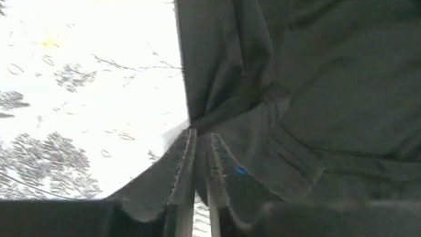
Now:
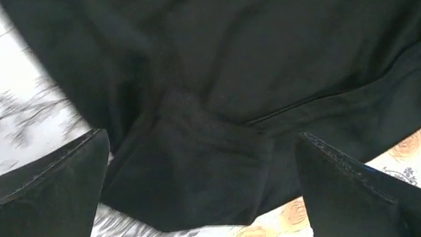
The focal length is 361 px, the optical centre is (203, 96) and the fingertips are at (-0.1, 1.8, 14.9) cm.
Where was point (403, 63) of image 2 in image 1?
out of view
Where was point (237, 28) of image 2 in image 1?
[330, 67]
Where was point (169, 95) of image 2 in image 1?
[273, 89]
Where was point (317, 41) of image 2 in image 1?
[380, 110]
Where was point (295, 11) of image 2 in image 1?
[375, 78]
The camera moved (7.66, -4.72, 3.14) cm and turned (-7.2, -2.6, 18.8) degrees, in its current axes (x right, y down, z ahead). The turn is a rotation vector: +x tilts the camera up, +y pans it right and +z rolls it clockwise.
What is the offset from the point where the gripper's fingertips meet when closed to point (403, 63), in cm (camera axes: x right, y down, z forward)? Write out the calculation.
In image 1: out of view, so can't triangulate
Depth by eye ≈ 26.3 cm
Right of the camera = (x − centre x) × depth ÷ focal length = (403 − 203) × 26.3 ÷ 361 = 14.6 cm
Down from the camera = (y − centre y) × depth ÷ focal length = (63 − 96) × 26.3 ÷ 361 = -2.4 cm
From the fingertips = (right, down, depth) − fingertips = (14.6, -2.4, 26.3) − (-0.1, 1.8, 14.9) = (14.7, -4.2, 11.4) cm
Between the fingers? no
